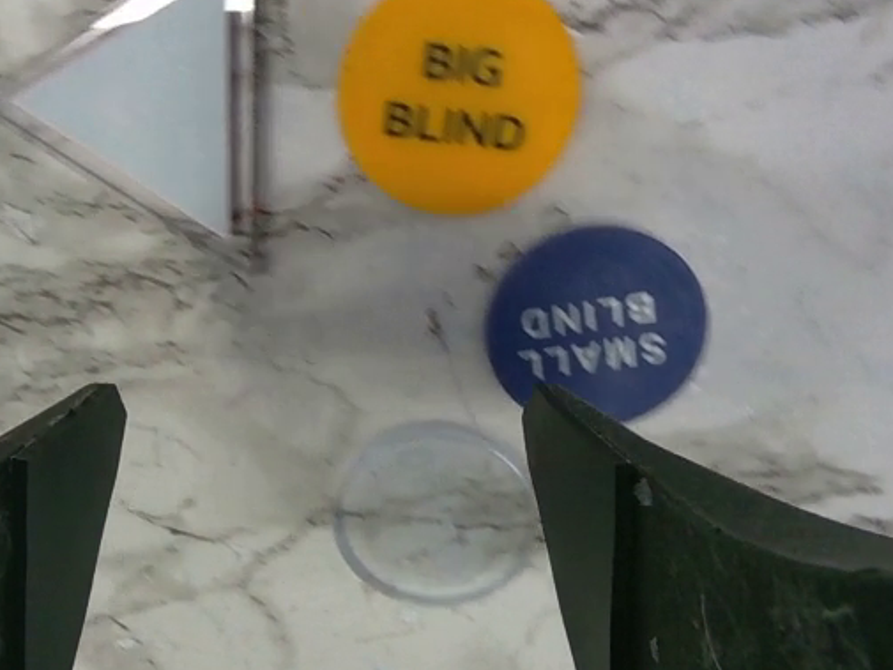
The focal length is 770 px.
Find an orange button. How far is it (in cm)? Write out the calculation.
Pixel: (460, 76)
Edges: (371, 178), (548, 2)
Span in pixels = sqrt((548 - 371)^2 + (178 - 2)^2) = 250 px
Actual span: about 4.9 cm
Distance = focal length * actual span / span in pixels = 770 * 4.9 / 250 = 15.1 cm
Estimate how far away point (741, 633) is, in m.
0.067
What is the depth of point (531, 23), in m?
0.150
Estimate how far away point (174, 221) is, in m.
0.174
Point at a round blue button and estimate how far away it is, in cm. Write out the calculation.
Pixel: (595, 326)
Edges: (492, 302), (704, 336)
Span in pixels = sqrt((704 - 492)^2 + (336 - 302)^2) = 215 px
Actual span: about 4.6 cm
Distance = focal length * actual span / span in pixels = 770 * 4.6 / 215 = 16.5 cm
